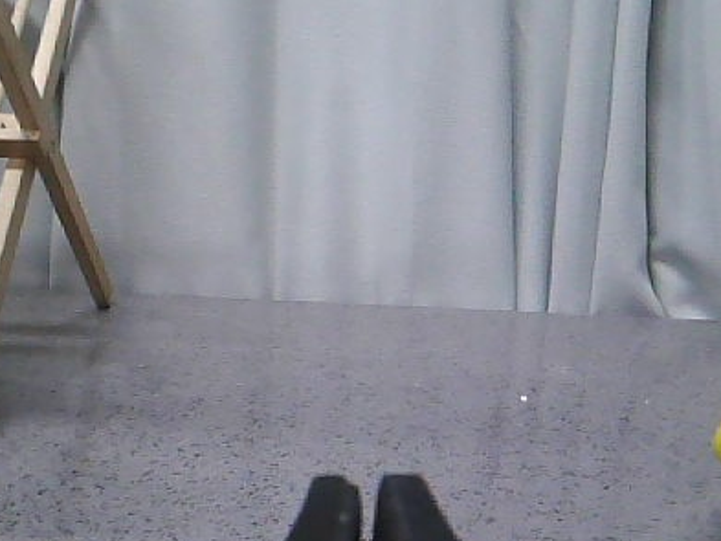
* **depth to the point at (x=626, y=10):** 66 centimetres.
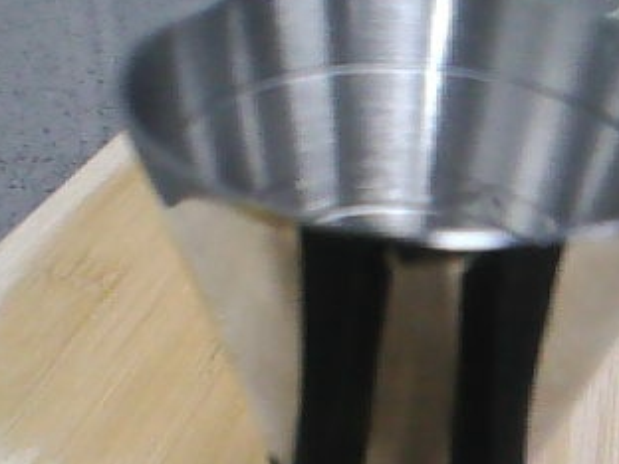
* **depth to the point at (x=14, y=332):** 23 centimetres.
